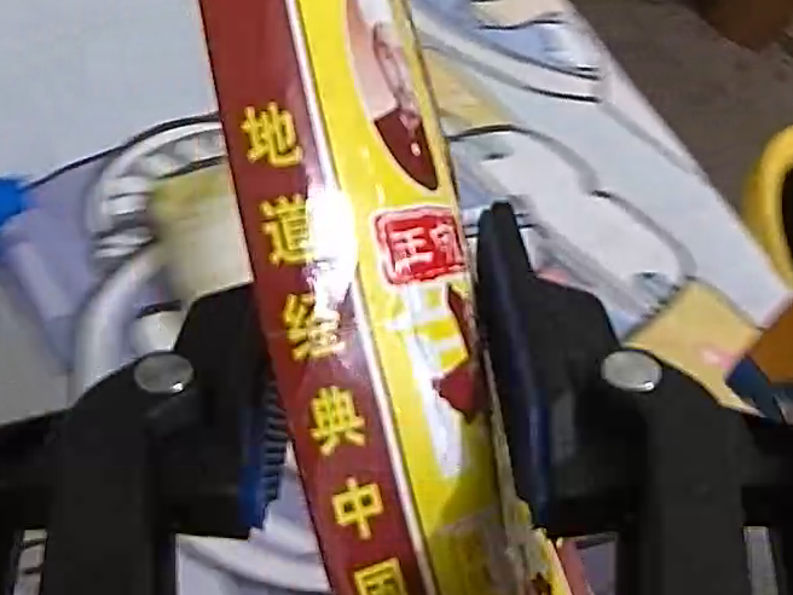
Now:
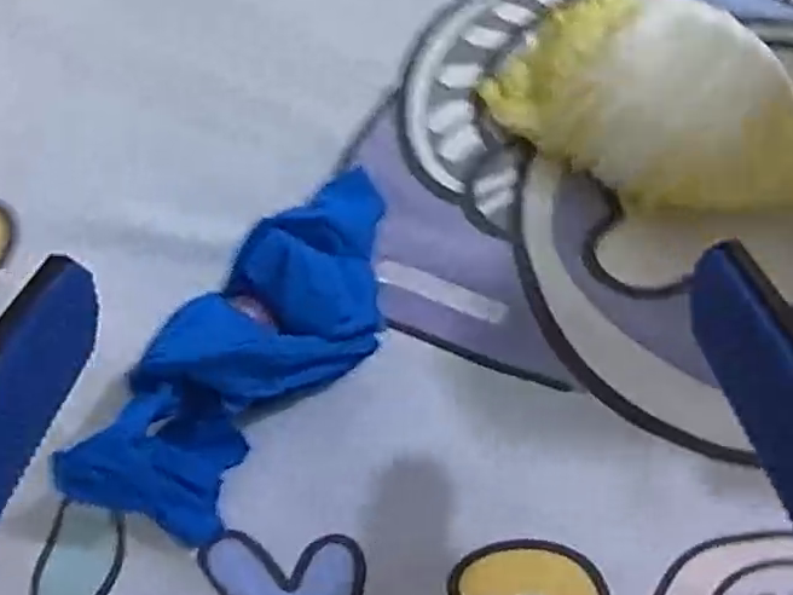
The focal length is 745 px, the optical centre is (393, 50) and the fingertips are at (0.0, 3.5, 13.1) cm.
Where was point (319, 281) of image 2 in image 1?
out of view
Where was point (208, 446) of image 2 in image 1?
out of view
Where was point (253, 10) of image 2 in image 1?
[80, 55]
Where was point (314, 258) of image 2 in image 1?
out of view
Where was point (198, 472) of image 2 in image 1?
out of view
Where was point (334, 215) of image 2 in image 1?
out of view
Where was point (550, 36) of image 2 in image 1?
[217, 173]
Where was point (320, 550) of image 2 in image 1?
out of view
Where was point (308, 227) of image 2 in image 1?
out of view
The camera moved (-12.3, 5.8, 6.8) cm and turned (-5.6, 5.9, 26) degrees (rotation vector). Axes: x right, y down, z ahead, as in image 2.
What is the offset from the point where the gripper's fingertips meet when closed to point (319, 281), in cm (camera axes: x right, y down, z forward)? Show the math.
Same point in image 1: out of view, so can't triangulate
Depth by eye ~ 14.5 cm
Right of the camera ~ -1.5 cm
Down from the camera ~ 4.7 cm
Offset = (right, down, depth) - fingertips = (-1.5, 4.7, 14.5) - (0.0, 3.5, 13.1) = (-1.5, 1.2, 1.4) cm
Between the fingers? maybe
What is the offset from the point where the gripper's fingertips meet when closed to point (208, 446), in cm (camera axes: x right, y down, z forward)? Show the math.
Same point in image 1: out of view, so can't triangulate
Depth by eye ~ 13.5 cm
Right of the camera ~ -3.8 cm
Down from the camera ~ 8.2 cm
Offset = (right, down, depth) - fingertips = (-3.8, 8.2, 13.5) - (0.0, 3.5, 13.1) = (-3.8, 4.7, 0.4) cm
Between the fingers? no
